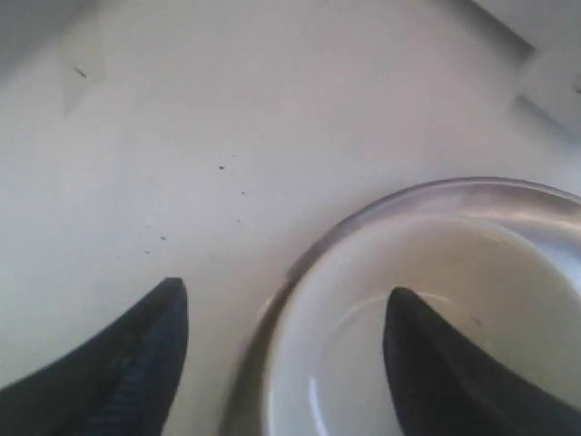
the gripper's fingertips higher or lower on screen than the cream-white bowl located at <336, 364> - higher
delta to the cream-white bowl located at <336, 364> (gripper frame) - 0.020 m right, 0.057 m down, 0.048 m forward
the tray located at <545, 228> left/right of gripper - right
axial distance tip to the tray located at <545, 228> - 0.083 m
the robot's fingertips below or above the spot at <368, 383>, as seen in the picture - above
